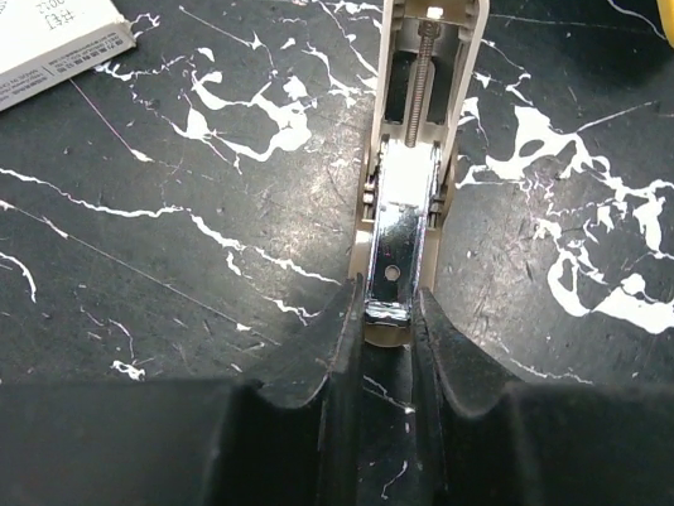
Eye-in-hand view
Measured left/right from the fingertips, the box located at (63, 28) sits 0.093 meters left.
Counting only the direction the gripper points, the box is ahead of the jaw tips by 0.052 meters.
